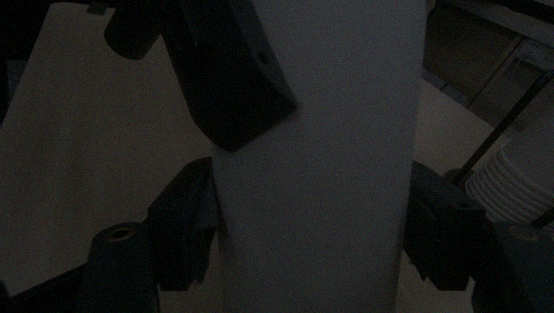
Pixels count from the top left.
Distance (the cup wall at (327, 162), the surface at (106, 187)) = 0.176 metres
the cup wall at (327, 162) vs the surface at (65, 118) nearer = The cup wall at (327, 162)
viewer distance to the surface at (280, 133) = 0.063 metres
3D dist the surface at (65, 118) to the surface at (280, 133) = 0.235 metres
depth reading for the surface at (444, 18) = 1.532 metres
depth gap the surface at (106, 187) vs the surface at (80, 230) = 0.025 metres
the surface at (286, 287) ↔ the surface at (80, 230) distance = 0.148 metres
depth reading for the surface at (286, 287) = 0.070 metres
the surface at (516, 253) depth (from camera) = 0.054 metres
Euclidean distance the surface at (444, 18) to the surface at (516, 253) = 1.880 metres
